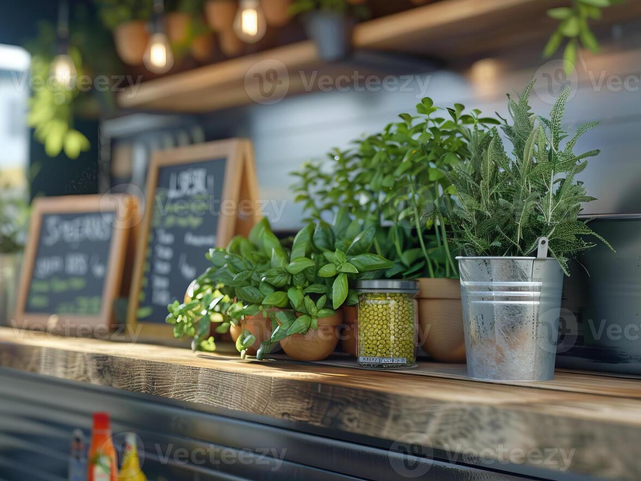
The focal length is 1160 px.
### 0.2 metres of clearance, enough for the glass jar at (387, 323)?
yes

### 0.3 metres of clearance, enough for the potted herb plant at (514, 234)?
yes

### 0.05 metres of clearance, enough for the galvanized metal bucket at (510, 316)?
no

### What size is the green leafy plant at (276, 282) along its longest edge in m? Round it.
0.3

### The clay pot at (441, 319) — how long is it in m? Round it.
0.1

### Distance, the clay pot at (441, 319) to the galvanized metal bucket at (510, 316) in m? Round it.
0.2

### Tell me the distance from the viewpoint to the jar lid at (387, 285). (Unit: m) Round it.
1.3

